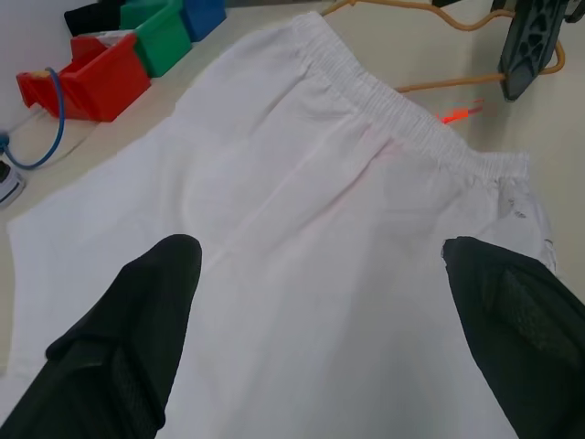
**Question:** Which would the camera see as farther away: the red bin near <92, 77> or pixel <322, 259>?
A) the red bin near <92, 77>
B) pixel <322, 259>
**Answer:** A

**Question:** Along the camera's optical axis, how much farther is pixel <415, 89> than pixel <519, 206>?
A) 105 mm
B) 231 mm
C) 48 mm
**Answer:** A

**Question:** How far is the red bin near <92, 77> located from pixel <322, 259>?
A) 44 mm
B) 93 mm
C) 195 mm
D) 411 mm
**Answer:** D

**Question:** distance from camera to pixel <471, 294>?
A) 83 mm
B) 56 mm
**Answer:** A

**Question:** Report the point-to-point distance between pixel <236, 180> and pixel <44, 106>.
A) 223 mm
B) 120 mm
C) 417 mm
D) 64 mm
**Answer:** C

**Question:** If I drew a straight line from pixel <415, 89> to pixel <519, 206>, how long would it be?
A) 160 mm
B) 306 mm
C) 84 mm
D) 44 mm
**Answer:** A

